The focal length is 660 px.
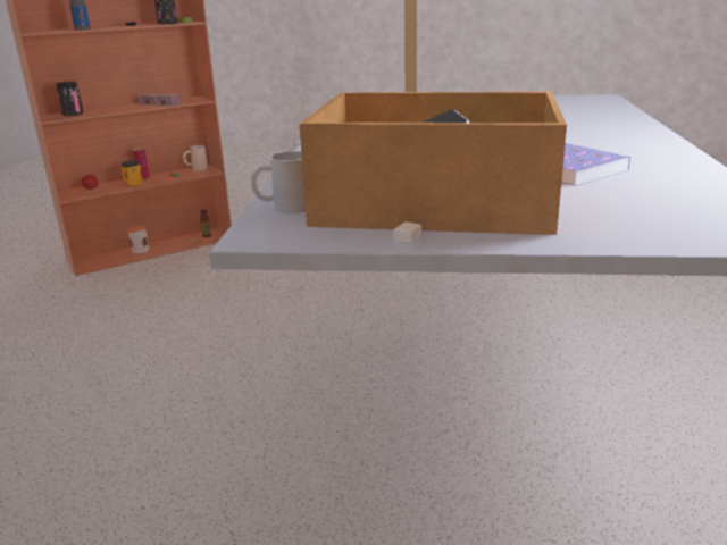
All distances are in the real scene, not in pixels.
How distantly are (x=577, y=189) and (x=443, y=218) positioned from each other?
0.340m

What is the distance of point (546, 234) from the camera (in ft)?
3.350

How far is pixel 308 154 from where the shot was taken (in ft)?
3.409

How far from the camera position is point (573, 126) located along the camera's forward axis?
5.651 feet

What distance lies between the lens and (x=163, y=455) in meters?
1.678

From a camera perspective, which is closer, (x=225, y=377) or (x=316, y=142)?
(x=316, y=142)

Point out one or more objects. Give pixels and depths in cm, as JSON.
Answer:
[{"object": "charger", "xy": [407, 233], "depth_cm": 100.0}, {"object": "mug", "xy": [283, 182], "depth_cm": 113.2}]

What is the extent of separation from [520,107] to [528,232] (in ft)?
1.054

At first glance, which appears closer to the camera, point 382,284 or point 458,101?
point 458,101

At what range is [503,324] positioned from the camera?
2.247 meters

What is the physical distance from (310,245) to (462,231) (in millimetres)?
242

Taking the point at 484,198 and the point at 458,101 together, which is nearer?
the point at 484,198

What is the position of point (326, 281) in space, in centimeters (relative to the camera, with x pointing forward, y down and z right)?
(261.6, 3.4, -14.6)

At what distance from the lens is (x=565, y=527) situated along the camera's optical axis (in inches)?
55.84

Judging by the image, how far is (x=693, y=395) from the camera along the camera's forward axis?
6.028 ft

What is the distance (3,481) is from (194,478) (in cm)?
46.9

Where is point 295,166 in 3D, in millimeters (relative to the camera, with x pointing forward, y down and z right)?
(1122, -181, -115)

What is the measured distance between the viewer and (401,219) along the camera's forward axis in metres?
1.055
